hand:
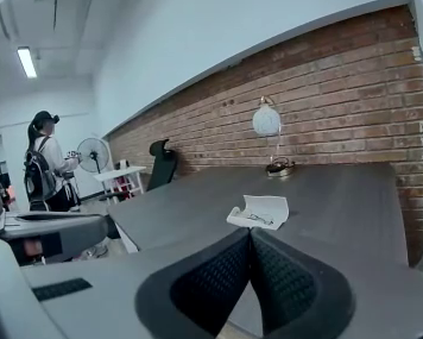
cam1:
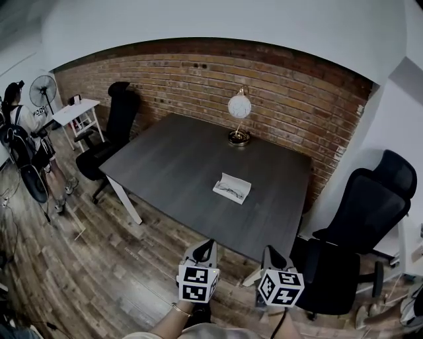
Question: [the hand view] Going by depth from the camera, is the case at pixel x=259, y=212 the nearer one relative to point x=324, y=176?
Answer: yep

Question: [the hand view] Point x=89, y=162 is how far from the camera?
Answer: The depth is 432.6 cm.

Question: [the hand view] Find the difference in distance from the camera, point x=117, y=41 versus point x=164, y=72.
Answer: 80.4 cm farther.

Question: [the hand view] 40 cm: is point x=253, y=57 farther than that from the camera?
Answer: yep

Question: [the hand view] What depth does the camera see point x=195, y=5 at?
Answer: 94.3 cm from the camera.

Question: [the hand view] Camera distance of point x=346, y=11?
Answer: Point x=346, y=11 sits about 40.5 cm away.

